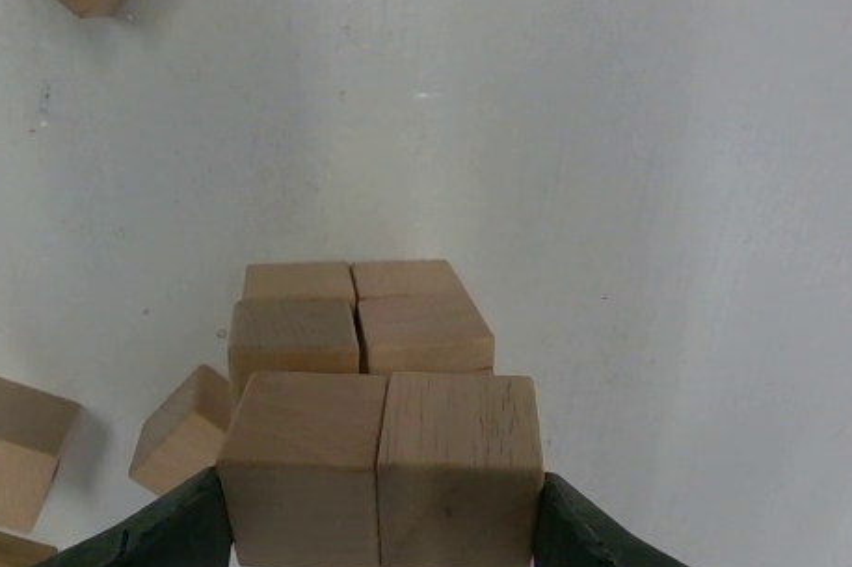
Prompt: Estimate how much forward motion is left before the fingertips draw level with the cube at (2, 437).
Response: 1.4 inches.

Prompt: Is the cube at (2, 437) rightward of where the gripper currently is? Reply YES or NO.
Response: NO.

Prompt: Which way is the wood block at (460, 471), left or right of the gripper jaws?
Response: Right.

